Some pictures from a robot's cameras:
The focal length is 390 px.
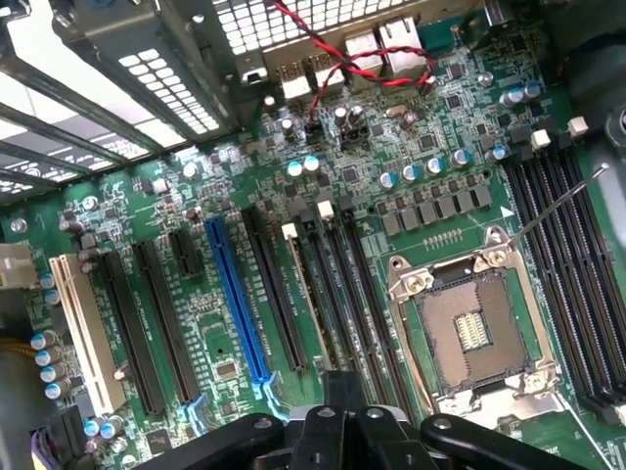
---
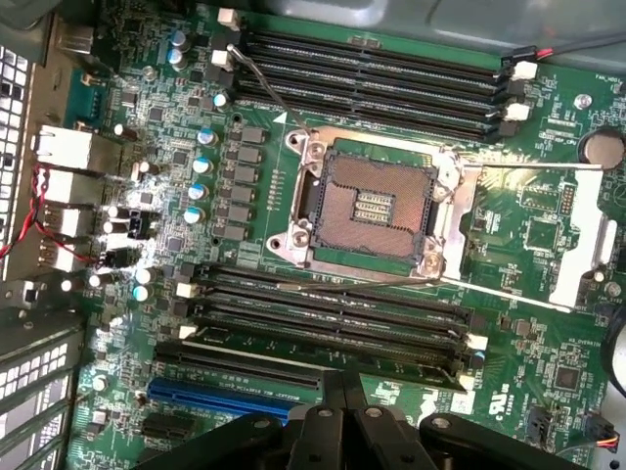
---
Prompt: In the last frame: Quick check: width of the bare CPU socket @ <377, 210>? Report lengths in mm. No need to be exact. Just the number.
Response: 86

